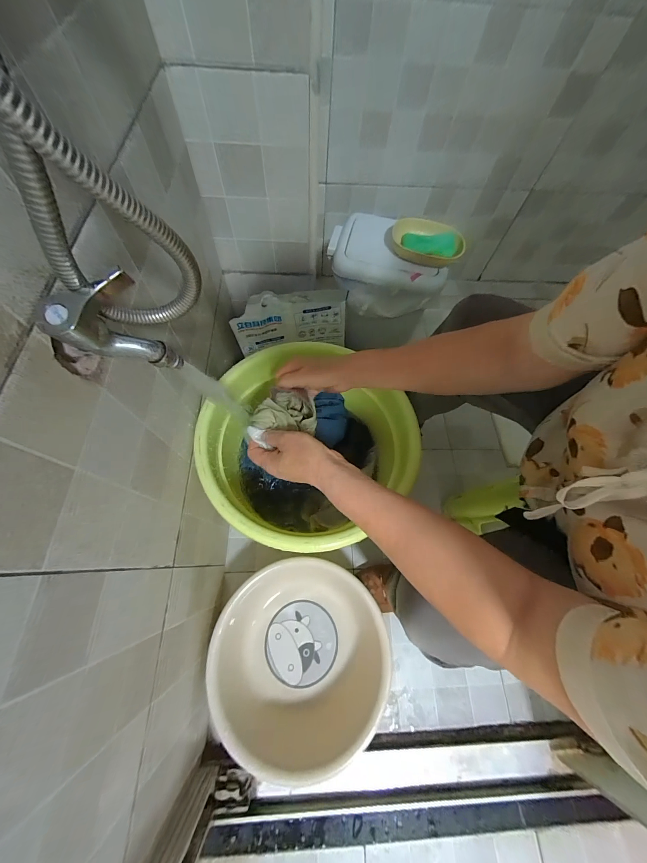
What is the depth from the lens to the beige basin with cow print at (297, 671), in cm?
57.5
